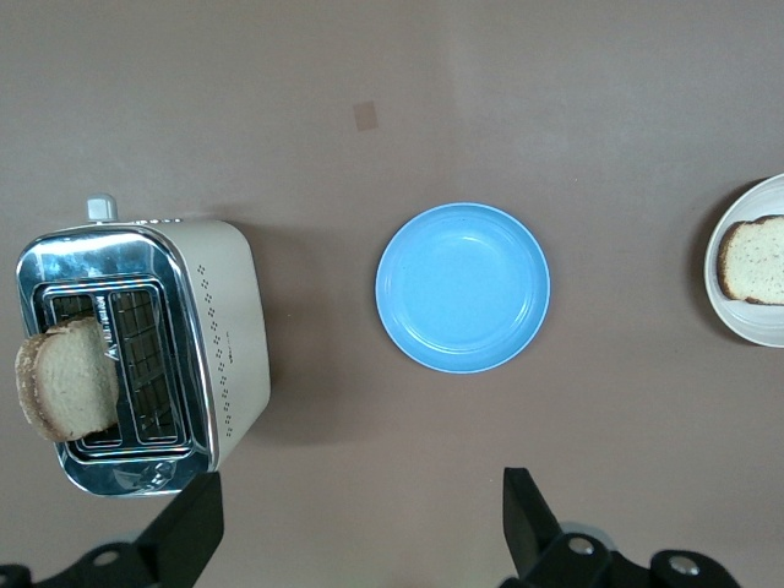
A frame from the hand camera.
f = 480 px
Estimate the distance between the fingertips and the cream-and-chrome toaster near column 233, row 331.

13.6 inches

